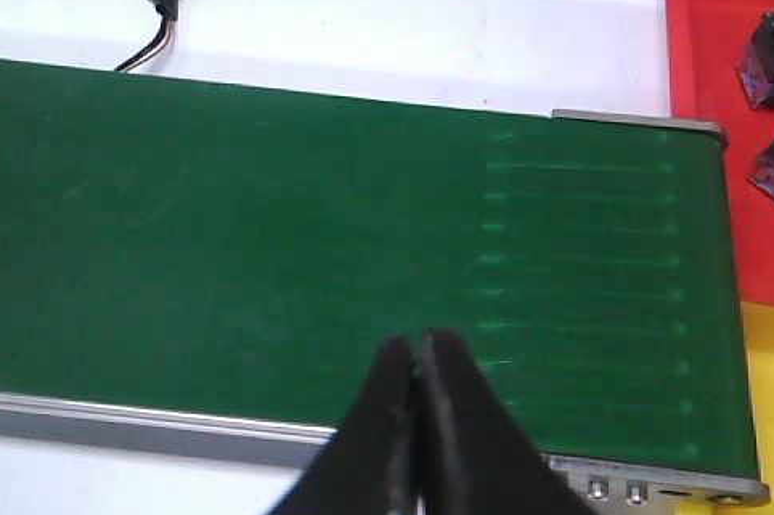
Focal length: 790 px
The horizontal offset in the image from the tool tip to the glossy green conveyor belt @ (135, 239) is 4.6 inches to the left.
The forward distance from the fingertips along the gripper's pointing direction to the glossy green conveyor belt is 7.5 inches.
